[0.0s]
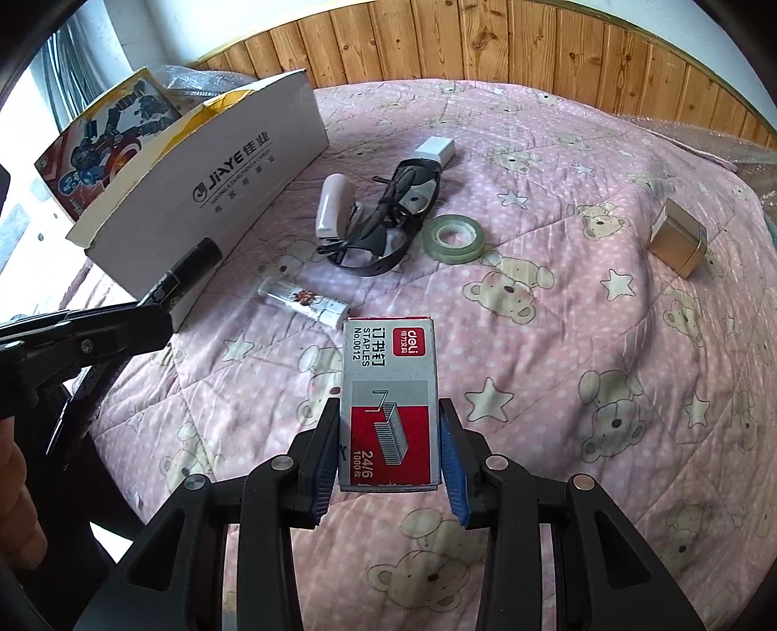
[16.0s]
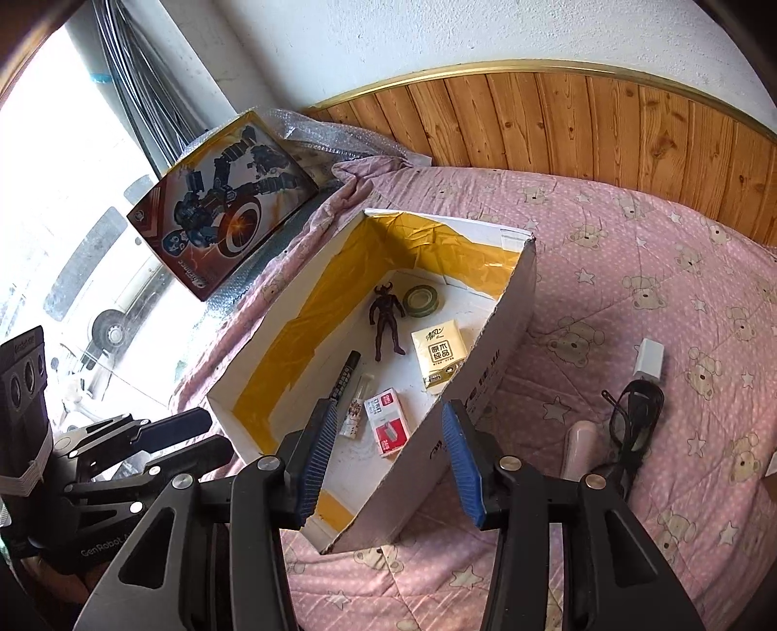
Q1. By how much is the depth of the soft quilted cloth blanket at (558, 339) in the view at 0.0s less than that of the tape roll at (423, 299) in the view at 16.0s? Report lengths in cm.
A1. 22.4 centimeters

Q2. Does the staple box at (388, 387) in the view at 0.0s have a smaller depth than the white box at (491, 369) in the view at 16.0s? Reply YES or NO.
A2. YES

